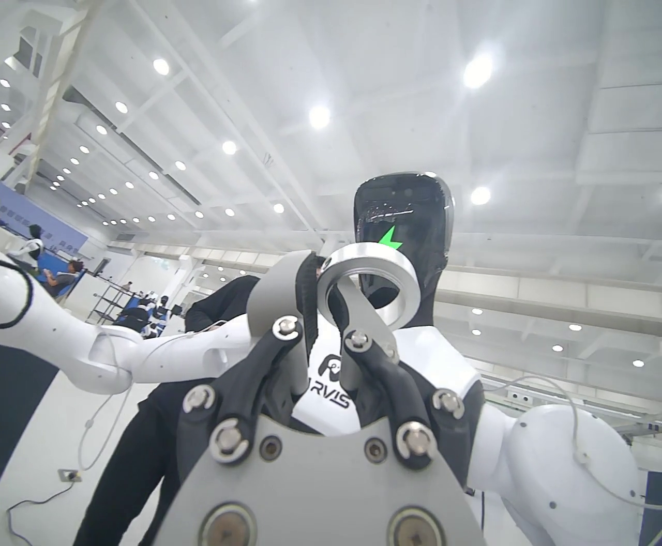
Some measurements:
The real-world distance between the spot at pixel 531,352 and the spot at pixel 461,385 is approximately 737 centimetres.
The distance from the camera to the spot at pixel 531,352 comes out to 560 centimetres.
From the lens, the spot at pixel 57,177 is about 655 centimetres away.
